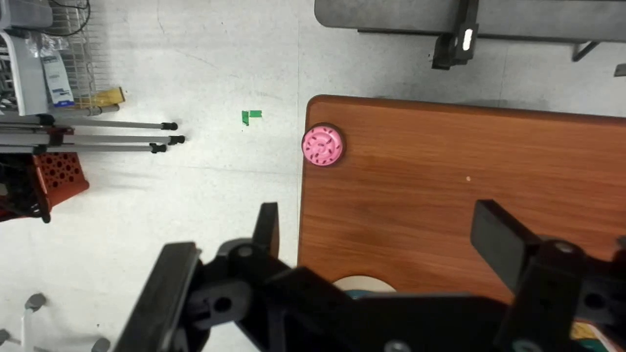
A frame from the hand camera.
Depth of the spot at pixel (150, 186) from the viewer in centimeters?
138 cm

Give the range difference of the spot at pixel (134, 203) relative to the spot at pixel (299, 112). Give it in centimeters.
25 cm

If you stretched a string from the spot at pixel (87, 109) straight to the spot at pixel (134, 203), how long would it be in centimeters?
39 cm

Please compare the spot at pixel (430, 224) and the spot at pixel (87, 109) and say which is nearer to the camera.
the spot at pixel (430, 224)

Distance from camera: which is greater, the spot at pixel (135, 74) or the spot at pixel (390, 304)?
the spot at pixel (135, 74)

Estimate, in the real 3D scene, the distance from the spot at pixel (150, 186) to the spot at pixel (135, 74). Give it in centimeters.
41 cm

